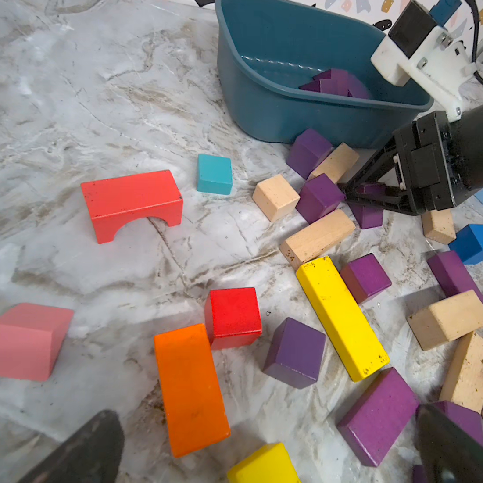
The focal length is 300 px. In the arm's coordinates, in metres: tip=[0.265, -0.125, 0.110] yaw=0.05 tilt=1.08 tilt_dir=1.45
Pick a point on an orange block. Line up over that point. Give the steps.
Orange block: pixel (194, 406)
Where the gripper would land: (230, 434)
Offset right in the image ≈ -0.019 m
Offset up in the image ≈ 0.011 m
Image right, in the arm's axes = (cos(yaw), sin(yaw)) = (cos(0.05), sin(0.05)) = (0.999, 0.050)
Image up, in the arm's axes = (-sin(yaw), cos(yaw)) = (-0.050, 0.999)
Move = offset right × image right + offset up × image up = -0.019 × (0.999, 0.050) + 0.011 × (-0.050, 0.999) = (-0.020, 0.010) m
Target = tip + move = (0.265, -0.125) + (-0.020, 0.010) = (0.245, -0.115) m
Distance to move = √((-0.020)² + 0.010²) = 0.022 m
Lined up before moving (within 0.02 m)? 0.022 ≥ 0.02, so no
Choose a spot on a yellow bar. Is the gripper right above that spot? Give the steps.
Yellow bar: pixel (349, 330)
Where the gripper would land: (230, 434)
Offset right in the image ≈ 0.085 m
Offset up in the image ≈ 0.064 m
Image right, in the arm's axes = (cos(yaw), sin(yaw)) = (cos(0.05), sin(0.05)) = (0.999, 0.050)
Image up, in the arm's axes = (-sin(yaw), cos(yaw)) = (-0.050, 0.999)
Move = offset right × image right + offset up × image up = 0.085 × (0.999, 0.050) + 0.064 × (-0.050, 0.999) = (0.082, 0.068) m
Target = tip + move = (0.265, -0.125) + (0.082, 0.068) = (0.347, -0.057) m
Distance to move = √(0.082² + 0.068²) = 0.107 m
Lined up (within 0.02 m)? 0.107 ≥ 0.02, so no
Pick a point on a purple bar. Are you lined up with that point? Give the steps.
Purple bar: pixel (372, 425)
Where the gripper would land: (230, 434)
Offset right in the image ≈ 0.095 m
Offset up in the image ≈ 0.007 m
Image right, in the arm's axes = (cos(yaw), sin(yaw)) = (cos(0.05), sin(0.05)) = (0.999, 0.050)
Image up, in the arm's axes = (-sin(yaw), cos(yaw)) = (-0.050, 0.999)
Move = offset right × image right + offset up × image up = 0.095 × (0.999, 0.050) + 0.007 × (-0.050, 0.999) = (0.095, 0.012) m
Target = tip + move = (0.265, -0.125) + (0.095, 0.012) = (0.360, -0.113) m
Distance to move = √(0.095² + 0.012²) = 0.096 m
Lined up (within 0.02 m)? 0.096 ≥ 0.02, so no
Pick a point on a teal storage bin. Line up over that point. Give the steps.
Teal storage bin: pixel (284, 41)
Where the gripper would land: (230, 434)
Offset right in the image ≈ 0.033 m
Offset up in the image ≈ 0.379 m
Image right, in the arm's axes = (cos(yaw), sin(yaw)) = (cos(0.05), sin(0.05)) = (0.999, 0.050)
Image up, in the arm's axes = (-sin(yaw), cos(yaw)) = (-0.050, 0.999)
Move = offset right × image right + offset up × image up = 0.033 × (0.999, 0.050) + 0.379 × (-0.050, 0.999) = (0.014, 0.380) m
Target = tip + move = (0.265, -0.125) + (0.014, 0.380) = (0.279, 0.255) m
Distance to move = √(0.014² + 0.380²) = 0.380 m
Lined up before moving (within 0.02 m)? 0.380 ≥ 0.02, so no
